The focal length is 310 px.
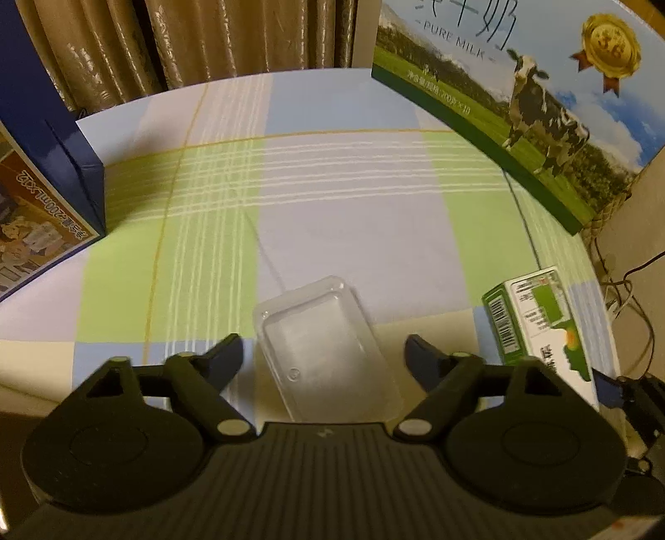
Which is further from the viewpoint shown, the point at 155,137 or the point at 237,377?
the point at 155,137

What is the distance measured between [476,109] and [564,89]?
0.091 metres

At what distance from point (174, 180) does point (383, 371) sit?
0.711 ft

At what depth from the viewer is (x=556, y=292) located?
0.166 meters

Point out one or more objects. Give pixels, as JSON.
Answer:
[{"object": "clear tray", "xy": [322, 345]}]

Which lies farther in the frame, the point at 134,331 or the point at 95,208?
the point at 95,208

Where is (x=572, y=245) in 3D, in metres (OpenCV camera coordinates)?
(0.226, -0.016, 0.217)

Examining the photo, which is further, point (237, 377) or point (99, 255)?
point (99, 255)

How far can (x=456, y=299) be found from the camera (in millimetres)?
196

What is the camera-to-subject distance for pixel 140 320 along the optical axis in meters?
0.182

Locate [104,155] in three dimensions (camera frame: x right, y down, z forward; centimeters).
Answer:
(-22.8, -11.1, 24.6)

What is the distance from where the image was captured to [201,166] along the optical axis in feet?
0.781

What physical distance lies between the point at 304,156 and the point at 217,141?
8.2 centimetres

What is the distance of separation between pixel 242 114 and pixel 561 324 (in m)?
0.317

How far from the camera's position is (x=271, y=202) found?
22.3cm

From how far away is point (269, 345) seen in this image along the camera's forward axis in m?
0.180

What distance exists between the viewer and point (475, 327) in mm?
188

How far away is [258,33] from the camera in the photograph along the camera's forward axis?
3.085ft
